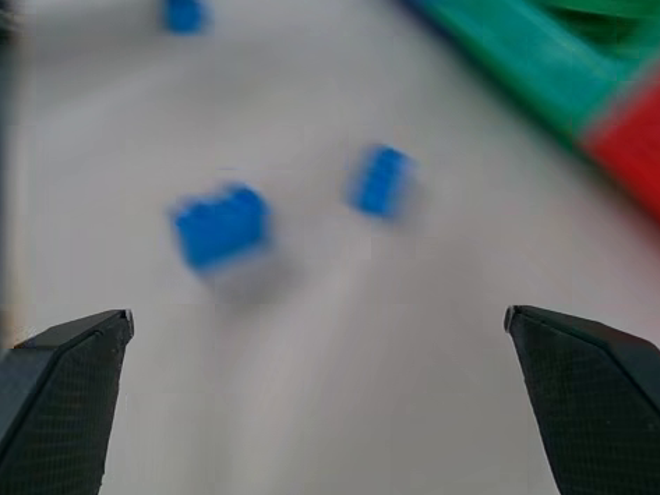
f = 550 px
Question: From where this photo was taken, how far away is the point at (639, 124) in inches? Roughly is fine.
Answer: 8 in

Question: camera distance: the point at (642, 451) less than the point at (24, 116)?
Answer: yes

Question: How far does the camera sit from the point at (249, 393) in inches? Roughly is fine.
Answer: 6 in

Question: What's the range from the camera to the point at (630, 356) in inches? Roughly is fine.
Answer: 3 in

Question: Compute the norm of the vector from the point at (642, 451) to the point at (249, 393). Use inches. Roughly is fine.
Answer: 5 in

